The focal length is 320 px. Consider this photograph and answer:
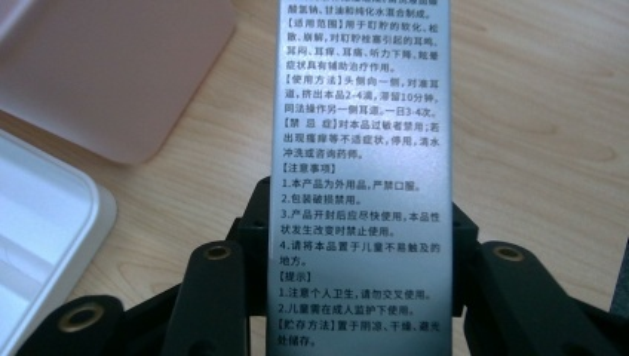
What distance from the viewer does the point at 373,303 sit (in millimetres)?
69

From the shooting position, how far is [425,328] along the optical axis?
0.069 m

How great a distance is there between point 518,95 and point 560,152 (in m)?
0.050

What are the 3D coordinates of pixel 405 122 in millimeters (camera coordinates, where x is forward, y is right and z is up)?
(72, 21, 12)

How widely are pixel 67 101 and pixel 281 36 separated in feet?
0.433

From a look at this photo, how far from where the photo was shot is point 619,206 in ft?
0.708

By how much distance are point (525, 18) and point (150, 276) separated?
340 mm

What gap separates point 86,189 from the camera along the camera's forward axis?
229mm

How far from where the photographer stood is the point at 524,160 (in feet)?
0.740

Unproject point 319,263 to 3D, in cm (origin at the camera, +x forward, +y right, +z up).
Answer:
(7.0, 0.1, -1.8)

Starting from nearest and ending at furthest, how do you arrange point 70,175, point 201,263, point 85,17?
point 201,263 → point 85,17 → point 70,175

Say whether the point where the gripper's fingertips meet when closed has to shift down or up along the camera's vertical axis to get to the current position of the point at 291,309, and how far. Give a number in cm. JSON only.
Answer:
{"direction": "down", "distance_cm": 2.2}

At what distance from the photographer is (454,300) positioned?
0.075 metres

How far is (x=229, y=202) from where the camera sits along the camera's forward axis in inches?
8.81

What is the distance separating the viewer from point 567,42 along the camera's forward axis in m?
0.248

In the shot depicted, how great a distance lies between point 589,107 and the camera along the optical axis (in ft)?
0.768

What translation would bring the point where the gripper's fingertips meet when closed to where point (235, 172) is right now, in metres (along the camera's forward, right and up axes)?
(0.117, -0.065, 0.010)

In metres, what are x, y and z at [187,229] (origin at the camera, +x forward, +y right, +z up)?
(0.220, -0.086, -0.035)

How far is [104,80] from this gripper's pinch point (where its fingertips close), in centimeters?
13.7

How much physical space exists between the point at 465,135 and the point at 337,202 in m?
0.195

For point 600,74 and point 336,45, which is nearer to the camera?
point 336,45

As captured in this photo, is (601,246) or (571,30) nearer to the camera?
(601,246)

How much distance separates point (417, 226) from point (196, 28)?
0.665 ft

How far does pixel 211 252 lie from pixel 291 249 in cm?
1.9

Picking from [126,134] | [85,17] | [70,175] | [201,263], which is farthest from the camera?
[70,175]

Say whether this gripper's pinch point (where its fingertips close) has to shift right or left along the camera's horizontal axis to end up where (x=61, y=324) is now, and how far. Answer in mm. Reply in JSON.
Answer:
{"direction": "left", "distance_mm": 52}

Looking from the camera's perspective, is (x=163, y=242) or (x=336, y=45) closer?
(x=336, y=45)
